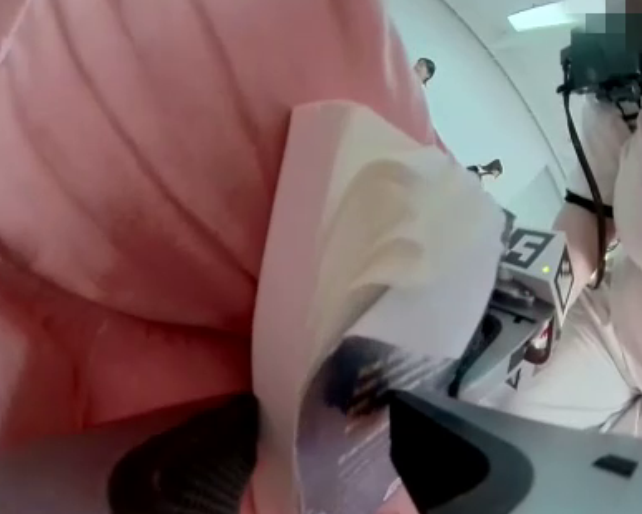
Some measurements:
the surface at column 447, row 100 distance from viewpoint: 2.80 m
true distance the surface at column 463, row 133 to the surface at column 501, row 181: 0.98 m
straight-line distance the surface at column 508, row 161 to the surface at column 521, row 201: 0.74 m
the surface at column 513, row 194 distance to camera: 3.30 m
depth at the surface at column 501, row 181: 3.22 m
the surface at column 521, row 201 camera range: 3.34 m
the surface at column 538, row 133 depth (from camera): 2.82 m
